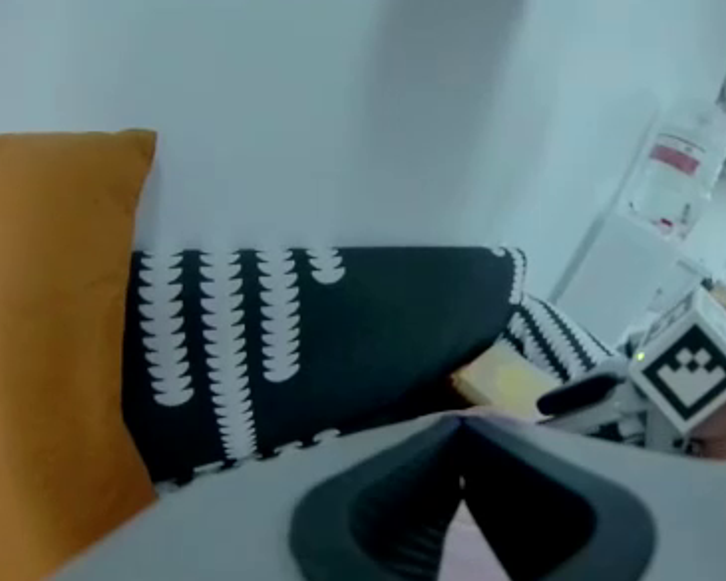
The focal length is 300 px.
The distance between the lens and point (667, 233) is 643 mm.
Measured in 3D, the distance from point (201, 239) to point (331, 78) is 247 mm.
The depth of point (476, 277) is 577 mm.
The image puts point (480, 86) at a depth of 389 mm.
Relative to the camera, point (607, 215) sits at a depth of 812 mm.
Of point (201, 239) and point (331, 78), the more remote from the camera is point (201, 239).
